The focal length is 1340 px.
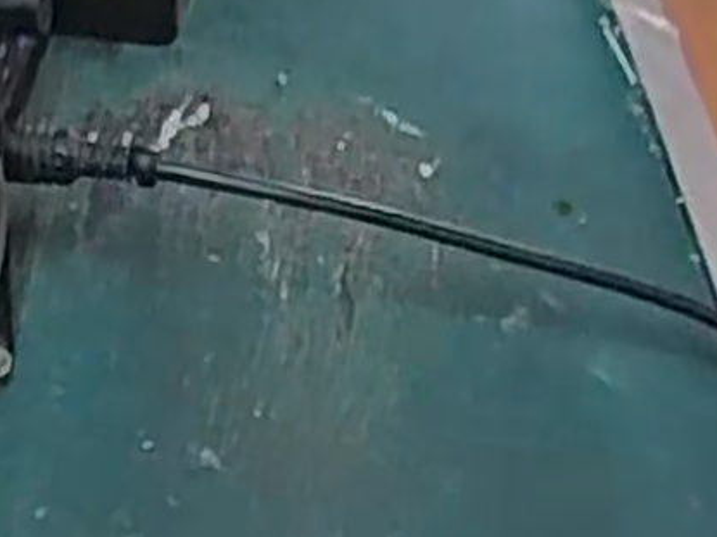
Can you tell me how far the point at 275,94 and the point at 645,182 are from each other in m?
0.118

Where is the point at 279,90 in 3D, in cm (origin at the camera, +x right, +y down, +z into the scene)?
(-2.6, -5.8, 43.8)

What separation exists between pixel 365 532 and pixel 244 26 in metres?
0.208

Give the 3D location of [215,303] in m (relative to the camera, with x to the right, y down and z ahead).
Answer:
(-0.039, 0.009, 0.365)

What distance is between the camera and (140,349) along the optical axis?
349 mm

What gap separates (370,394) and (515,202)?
8.9cm

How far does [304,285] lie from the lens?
373 mm

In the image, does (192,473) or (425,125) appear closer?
(192,473)

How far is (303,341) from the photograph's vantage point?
35.8 centimetres

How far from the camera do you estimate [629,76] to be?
466mm

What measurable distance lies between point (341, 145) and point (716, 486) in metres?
0.150

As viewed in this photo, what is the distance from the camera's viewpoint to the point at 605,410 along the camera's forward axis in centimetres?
36.0

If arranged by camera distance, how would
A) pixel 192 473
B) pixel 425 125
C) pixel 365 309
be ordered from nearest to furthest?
pixel 192 473 → pixel 365 309 → pixel 425 125

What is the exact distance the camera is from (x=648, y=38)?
0.481 meters

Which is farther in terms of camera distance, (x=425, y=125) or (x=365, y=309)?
(x=425, y=125)

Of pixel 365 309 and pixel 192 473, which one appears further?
pixel 365 309

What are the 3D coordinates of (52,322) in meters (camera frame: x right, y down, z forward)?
(-0.081, 0.014, 0.349)

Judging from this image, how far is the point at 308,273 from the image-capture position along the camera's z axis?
1.236 feet

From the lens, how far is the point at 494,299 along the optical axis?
38.0cm

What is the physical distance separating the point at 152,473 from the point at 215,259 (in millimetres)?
76

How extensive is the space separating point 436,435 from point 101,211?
11.6 cm

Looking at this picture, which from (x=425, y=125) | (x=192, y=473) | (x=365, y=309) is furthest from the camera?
(x=425, y=125)

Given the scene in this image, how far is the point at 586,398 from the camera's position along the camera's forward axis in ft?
1.185
